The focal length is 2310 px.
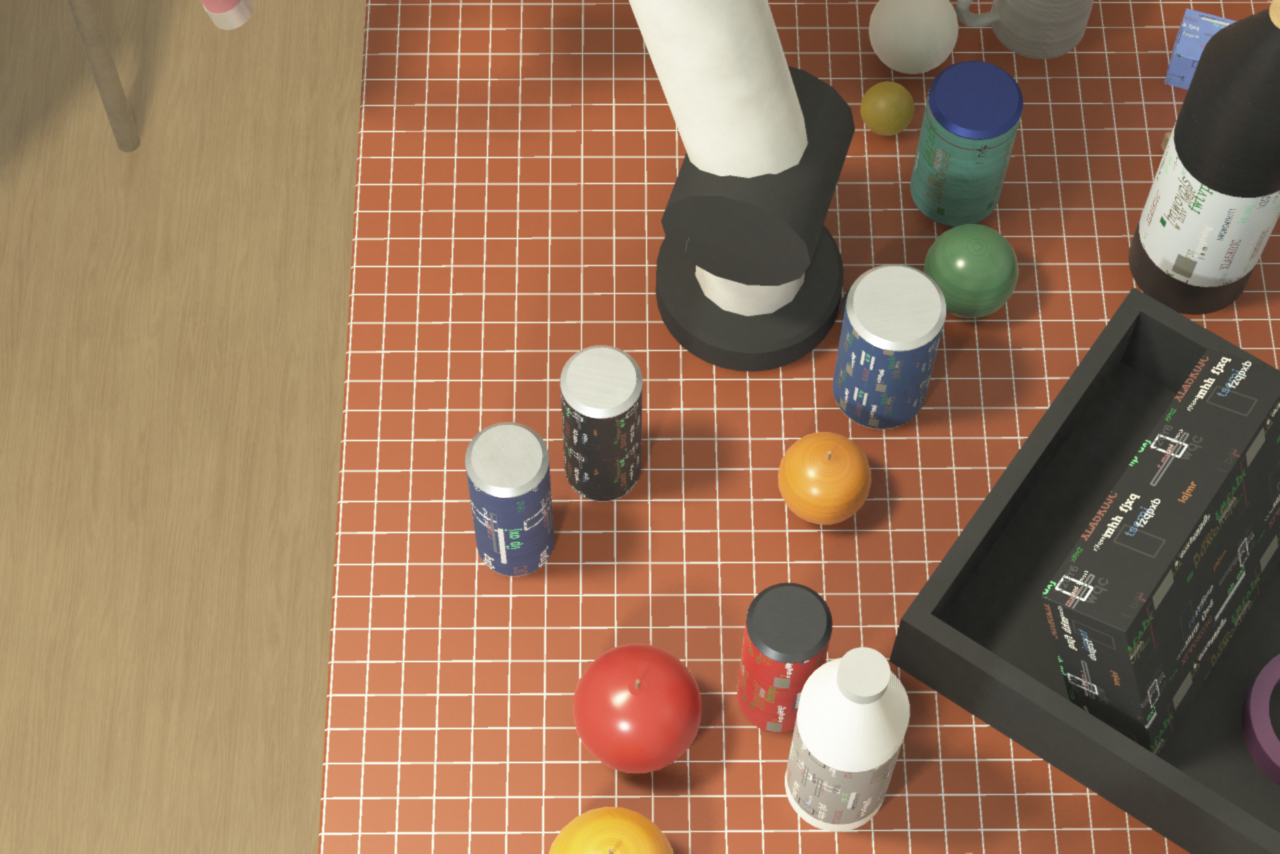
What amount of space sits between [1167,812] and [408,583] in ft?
1.703

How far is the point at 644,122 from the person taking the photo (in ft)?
5.697

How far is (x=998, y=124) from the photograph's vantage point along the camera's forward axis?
159.1 centimetres

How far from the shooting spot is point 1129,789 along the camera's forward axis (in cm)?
146.3

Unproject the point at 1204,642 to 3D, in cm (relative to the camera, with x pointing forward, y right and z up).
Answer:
(148.7, 36.3, -13.9)

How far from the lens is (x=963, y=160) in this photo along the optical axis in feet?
5.298

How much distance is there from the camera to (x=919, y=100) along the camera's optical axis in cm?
174.7

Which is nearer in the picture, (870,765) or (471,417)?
(870,765)

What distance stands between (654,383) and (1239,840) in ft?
1.658

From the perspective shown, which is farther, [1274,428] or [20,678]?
[20,678]

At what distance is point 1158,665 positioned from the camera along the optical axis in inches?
56.47

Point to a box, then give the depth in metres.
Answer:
(1173,553), 1.395 metres

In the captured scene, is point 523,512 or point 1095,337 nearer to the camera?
point 523,512

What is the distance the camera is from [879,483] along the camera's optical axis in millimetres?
1601

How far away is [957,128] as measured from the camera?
1.590 metres

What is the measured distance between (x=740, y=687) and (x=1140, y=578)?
26.9 cm

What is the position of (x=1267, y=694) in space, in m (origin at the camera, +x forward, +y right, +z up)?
(1.504, 0.408, -0.174)

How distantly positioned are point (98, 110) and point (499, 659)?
1.510 meters
